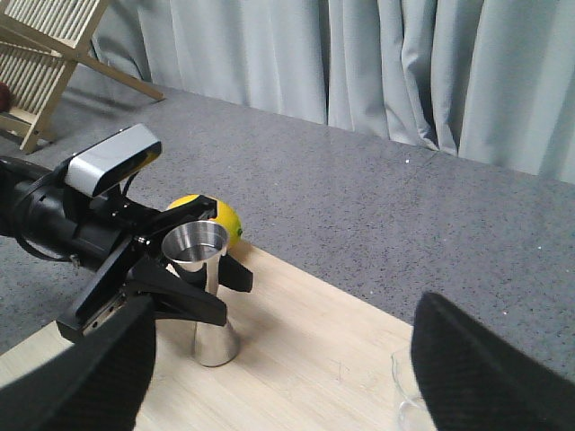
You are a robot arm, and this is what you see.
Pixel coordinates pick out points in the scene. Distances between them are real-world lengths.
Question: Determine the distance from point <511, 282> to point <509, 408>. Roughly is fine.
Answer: about 16 inches

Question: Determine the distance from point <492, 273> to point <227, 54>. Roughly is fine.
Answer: about 25 inches

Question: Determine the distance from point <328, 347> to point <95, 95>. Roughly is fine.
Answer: about 35 inches

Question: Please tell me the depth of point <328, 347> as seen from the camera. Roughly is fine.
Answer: about 14 inches

